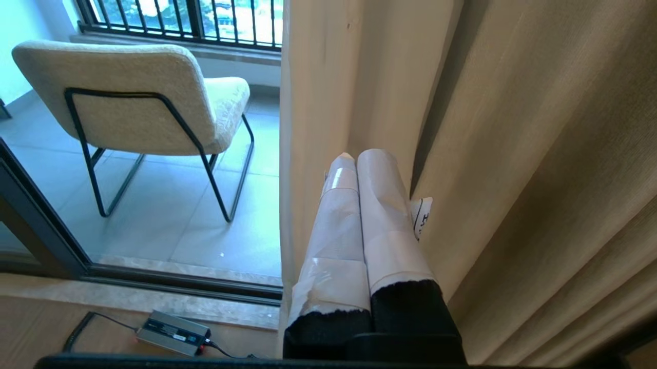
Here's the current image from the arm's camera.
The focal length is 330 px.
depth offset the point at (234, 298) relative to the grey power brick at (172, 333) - 19 centimeters
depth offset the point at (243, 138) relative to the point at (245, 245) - 53 centimeters
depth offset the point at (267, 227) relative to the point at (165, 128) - 40 centimeters
